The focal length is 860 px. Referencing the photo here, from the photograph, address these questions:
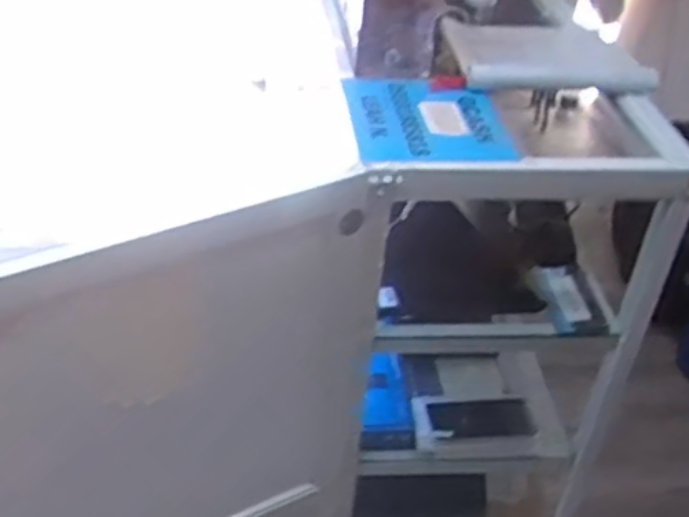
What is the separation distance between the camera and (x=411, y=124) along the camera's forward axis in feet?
3.470

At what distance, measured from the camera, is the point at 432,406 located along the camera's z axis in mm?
1307

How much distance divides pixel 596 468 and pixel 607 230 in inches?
25.26

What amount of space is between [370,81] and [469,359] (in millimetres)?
493

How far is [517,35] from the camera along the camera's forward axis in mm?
1187

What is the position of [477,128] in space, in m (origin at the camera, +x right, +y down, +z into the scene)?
(0.160, -0.156, 1.065)

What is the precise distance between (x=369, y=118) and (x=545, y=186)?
0.225 m

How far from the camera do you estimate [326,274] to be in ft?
3.417

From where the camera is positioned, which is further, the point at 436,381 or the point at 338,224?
the point at 436,381

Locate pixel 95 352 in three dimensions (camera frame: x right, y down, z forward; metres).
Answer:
(-0.278, 0.105, 0.941)

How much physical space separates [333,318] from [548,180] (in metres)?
0.309

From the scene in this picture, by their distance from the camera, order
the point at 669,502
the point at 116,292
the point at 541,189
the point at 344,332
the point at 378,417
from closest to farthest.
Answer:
1. the point at 116,292
2. the point at 541,189
3. the point at 344,332
4. the point at 378,417
5. the point at 669,502

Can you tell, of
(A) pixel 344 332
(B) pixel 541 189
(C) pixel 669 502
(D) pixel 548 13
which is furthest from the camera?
(C) pixel 669 502

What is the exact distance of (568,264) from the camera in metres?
1.215

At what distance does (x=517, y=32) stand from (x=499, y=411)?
0.573 m

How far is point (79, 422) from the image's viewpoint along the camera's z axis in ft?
3.185

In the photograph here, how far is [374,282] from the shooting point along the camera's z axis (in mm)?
1086

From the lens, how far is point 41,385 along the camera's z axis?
917 mm

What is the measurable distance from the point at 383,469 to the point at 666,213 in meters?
0.532

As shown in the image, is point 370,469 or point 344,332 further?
point 370,469

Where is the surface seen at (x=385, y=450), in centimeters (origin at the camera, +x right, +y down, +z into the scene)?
(6.1, 28.4, 126.9)

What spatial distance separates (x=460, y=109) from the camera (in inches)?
42.55

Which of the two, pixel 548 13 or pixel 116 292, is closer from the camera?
pixel 116 292
